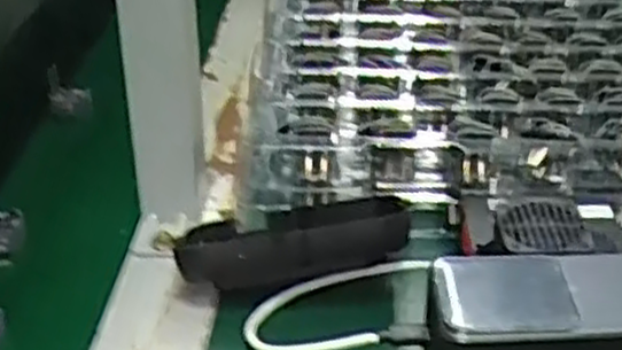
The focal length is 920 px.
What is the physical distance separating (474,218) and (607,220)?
0.068m

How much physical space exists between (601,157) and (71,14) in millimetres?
352

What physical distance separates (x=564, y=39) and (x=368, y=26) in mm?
127

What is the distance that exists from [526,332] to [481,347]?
1.8cm

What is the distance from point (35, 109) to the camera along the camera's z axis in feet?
1.969

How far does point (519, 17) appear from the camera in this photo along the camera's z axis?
0.614 metres

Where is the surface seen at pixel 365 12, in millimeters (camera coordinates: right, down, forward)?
(37, -109, 623)

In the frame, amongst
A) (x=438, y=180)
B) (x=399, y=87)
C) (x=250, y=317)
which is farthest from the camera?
(x=399, y=87)

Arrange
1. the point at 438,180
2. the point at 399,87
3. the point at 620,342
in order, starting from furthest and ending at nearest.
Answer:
the point at 399,87
the point at 438,180
the point at 620,342

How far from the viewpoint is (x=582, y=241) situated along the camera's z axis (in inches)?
15.93

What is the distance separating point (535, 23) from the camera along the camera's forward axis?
60.1 cm

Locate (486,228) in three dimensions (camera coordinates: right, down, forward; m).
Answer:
(0.084, 0.026, 0.432)

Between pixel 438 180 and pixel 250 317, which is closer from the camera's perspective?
pixel 250 317

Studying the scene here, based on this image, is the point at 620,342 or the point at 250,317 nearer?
the point at 620,342

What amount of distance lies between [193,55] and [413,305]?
16.4 centimetres

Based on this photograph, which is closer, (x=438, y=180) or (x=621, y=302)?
(x=621, y=302)

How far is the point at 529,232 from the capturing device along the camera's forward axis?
41.4 cm

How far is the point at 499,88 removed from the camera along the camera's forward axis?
52.1 cm

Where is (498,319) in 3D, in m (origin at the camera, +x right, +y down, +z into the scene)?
(0.074, 0.057, 0.353)

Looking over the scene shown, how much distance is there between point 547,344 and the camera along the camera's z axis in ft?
1.152

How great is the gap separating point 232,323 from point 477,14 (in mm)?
294

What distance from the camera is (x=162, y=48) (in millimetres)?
446

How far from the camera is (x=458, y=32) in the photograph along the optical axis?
0.602 metres
